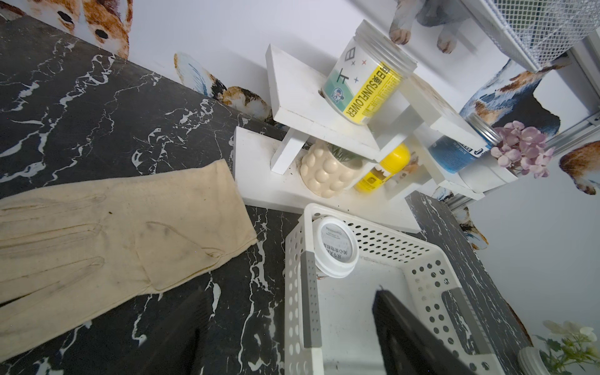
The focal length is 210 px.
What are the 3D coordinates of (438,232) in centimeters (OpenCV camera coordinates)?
(40.8, 13.2, 59.2)

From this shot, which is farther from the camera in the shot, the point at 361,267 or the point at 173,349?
the point at 361,267

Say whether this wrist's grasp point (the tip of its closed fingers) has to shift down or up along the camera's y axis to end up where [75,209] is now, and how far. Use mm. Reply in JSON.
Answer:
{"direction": "up", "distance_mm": 27}

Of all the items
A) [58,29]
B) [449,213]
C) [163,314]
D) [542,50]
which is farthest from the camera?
[449,213]

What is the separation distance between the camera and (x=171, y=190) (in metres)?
0.26

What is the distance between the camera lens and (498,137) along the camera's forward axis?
339mm

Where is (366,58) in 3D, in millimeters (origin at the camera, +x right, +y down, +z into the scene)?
(82, -131, 237)

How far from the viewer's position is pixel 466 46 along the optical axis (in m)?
0.42

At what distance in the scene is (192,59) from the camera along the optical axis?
39.4 cm

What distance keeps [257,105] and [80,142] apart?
30.0cm

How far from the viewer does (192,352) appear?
95 millimetres

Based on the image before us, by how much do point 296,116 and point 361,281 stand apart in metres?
0.26

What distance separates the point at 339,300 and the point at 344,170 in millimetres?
179

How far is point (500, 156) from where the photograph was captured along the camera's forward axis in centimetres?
34.4

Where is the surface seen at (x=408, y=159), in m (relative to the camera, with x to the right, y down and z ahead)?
(0.229, -0.044, 0.419)

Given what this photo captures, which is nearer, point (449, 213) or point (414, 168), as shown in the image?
point (414, 168)

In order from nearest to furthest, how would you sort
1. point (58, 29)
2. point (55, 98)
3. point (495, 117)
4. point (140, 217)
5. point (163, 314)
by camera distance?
point (163, 314) → point (140, 217) → point (55, 98) → point (58, 29) → point (495, 117)

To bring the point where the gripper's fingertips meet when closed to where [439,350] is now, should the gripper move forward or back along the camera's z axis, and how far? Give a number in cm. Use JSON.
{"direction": "back", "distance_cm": 4.3}

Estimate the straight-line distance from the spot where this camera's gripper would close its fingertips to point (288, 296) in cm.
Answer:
17.2

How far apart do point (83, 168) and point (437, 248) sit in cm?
51.9

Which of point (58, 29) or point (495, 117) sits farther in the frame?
point (495, 117)

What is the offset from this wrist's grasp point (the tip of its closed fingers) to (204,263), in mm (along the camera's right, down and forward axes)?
(-98, 32, 134)

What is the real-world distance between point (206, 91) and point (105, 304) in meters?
0.38

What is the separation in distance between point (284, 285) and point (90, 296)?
7.45 inches

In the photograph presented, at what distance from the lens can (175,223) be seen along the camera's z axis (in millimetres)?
239

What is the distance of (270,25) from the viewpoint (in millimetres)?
369

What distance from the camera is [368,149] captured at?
10.40 inches
